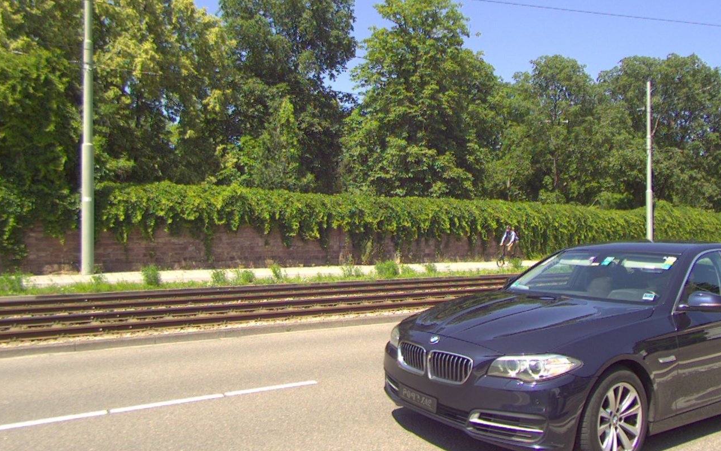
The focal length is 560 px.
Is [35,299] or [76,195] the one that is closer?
[35,299]

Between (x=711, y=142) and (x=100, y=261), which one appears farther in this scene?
(x=711, y=142)

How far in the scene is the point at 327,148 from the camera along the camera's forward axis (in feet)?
119

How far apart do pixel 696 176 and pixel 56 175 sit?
154 ft

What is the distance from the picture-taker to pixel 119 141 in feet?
79.2

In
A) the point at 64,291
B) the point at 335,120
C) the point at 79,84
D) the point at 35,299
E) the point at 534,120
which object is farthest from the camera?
the point at 534,120

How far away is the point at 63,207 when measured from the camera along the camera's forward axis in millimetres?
17893

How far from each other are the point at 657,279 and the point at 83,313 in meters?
9.13

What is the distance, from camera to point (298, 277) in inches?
655

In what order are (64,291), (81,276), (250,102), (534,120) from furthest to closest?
(534,120), (250,102), (81,276), (64,291)

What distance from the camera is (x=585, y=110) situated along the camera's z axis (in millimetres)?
44703

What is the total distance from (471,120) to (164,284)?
2519 centimetres

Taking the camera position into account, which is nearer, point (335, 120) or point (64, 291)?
point (64, 291)

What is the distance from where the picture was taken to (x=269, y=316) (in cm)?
1030

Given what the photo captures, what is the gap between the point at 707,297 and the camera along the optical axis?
3.98 m

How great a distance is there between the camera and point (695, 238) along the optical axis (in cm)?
3803

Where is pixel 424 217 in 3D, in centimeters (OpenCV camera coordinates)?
(296, -34, 2568)

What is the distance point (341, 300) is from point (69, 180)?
11.8 m

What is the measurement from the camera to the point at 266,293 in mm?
13494

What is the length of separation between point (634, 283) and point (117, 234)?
17004 mm

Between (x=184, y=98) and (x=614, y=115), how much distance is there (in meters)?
31.9

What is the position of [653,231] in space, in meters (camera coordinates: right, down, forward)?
(18.56, 0.41, 35.44)

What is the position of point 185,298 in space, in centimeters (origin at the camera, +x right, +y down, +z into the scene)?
(-395, 157, 1242)
